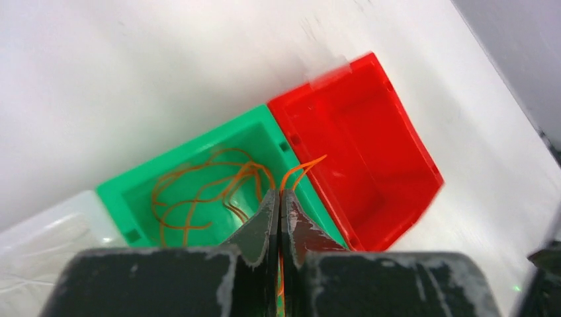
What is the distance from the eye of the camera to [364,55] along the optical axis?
9.85 inches

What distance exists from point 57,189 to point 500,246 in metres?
0.52

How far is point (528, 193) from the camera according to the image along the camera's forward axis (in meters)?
0.45

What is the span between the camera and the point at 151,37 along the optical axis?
0.26 metres

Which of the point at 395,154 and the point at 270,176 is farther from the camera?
the point at 395,154

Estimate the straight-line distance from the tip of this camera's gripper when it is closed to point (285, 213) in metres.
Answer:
0.04

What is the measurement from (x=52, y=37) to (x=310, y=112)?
23.4 centimetres

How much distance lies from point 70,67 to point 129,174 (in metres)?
0.14

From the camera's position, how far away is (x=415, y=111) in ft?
1.22

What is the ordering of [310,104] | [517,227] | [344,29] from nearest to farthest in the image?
[310,104]
[344,29]
[517,227]

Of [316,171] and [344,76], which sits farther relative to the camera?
[344,76]

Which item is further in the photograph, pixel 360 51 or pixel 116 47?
pixel 360 51

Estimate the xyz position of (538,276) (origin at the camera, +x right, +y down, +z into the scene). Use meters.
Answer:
(0.372, 0.172, 0.415)

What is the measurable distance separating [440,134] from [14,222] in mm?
450

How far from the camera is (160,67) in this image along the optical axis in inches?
10.10

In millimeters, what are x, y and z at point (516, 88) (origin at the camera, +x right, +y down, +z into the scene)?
(431, -132, 527)

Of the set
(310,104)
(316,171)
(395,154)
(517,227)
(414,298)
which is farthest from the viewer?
(517,227)

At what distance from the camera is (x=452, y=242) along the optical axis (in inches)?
14.40

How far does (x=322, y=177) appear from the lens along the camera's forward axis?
0.21 metres

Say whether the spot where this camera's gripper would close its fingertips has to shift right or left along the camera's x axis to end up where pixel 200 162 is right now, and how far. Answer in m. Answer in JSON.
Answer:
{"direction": "left", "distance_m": 0.072}

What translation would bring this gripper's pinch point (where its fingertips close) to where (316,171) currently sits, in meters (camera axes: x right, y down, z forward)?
(0.025, -0.010, 0.062)

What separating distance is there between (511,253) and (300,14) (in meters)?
0.44

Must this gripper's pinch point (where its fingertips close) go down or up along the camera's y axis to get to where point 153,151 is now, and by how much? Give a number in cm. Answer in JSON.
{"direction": "up", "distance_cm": 2.5}

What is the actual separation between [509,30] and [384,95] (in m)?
0.40

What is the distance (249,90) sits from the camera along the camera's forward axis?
28.6 cm

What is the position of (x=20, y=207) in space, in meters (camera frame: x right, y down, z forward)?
(-0.191, 0.035, 0.204)

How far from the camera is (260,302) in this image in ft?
0.18
